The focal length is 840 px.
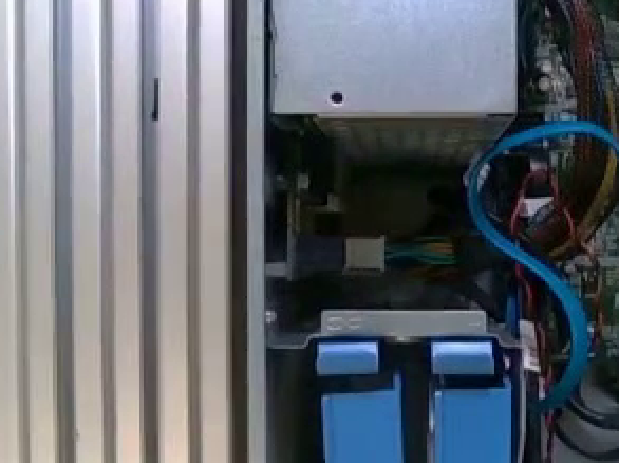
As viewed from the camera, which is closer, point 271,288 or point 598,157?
point 271,288

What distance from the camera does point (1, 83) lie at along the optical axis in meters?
0.389

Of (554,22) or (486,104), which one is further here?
(554,22)

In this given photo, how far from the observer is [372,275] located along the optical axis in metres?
0.281

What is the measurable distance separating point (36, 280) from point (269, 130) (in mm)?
204

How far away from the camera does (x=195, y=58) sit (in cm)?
38.5

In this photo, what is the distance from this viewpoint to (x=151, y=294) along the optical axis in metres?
0.381

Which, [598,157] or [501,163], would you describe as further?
[501,163]

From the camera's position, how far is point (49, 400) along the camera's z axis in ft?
1.251

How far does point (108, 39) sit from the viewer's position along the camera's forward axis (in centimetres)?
38.7

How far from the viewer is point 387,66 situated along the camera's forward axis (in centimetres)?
21.3

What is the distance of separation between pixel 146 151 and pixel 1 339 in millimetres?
105

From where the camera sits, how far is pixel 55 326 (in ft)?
1.256

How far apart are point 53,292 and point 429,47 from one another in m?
0.235

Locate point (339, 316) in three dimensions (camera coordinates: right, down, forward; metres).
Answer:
(0.008, 0.023, 0.225)

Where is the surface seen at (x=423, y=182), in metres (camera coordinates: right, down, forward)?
(0.048, -0.020, 0.346)

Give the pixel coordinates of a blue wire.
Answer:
(531, 261)

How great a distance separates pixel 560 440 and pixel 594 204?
12.2 cm
